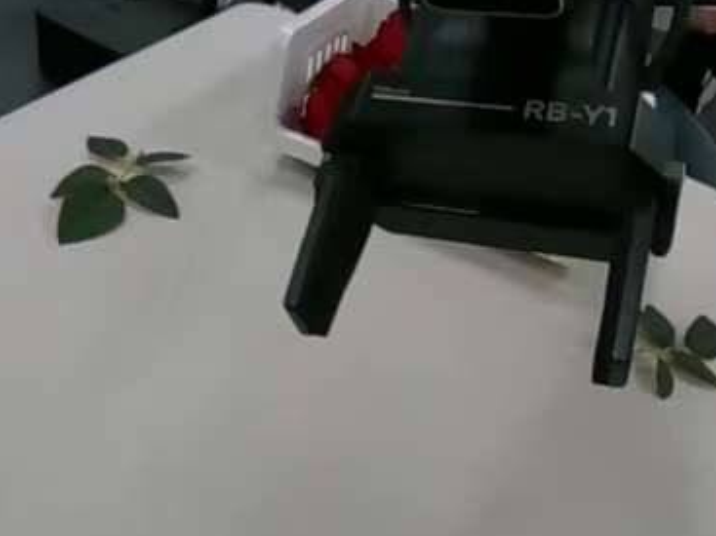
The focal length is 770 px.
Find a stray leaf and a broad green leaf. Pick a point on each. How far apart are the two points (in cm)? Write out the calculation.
Stray leaf: at (658, 320), depth ≈ 73.3 cm
Broad green leaf: at (153, 195), depth ≈ 63.7 cm
Offset in the image plane ≈ 45.7 cm
Depth offset = 73.3 − 63.7 = 9.6 cm
Straight-line distance = √(offset in the image plane² + depth offset²) = √(45.7² + 9.6²) = 46.7 cm
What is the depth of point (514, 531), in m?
0.50
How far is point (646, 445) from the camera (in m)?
0.60
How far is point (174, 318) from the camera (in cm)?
54.6
